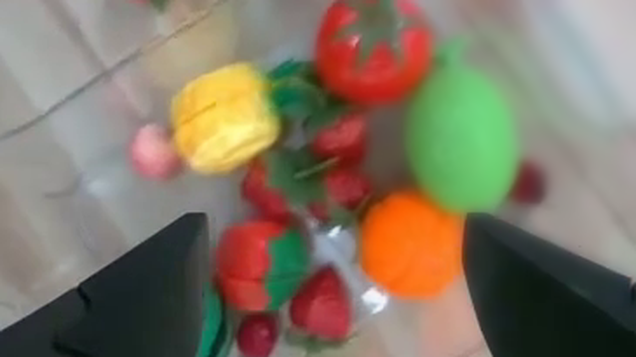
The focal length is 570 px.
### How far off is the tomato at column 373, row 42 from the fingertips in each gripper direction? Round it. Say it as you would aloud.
two centimetres right, then one centimetre up, then fifteen centimetres forward

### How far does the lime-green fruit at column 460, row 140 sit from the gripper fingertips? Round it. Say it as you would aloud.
fifteen centimetres

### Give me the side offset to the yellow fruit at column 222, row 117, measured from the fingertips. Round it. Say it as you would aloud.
five centimetres left

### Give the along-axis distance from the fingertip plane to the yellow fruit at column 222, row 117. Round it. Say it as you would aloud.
sixteen centimetres

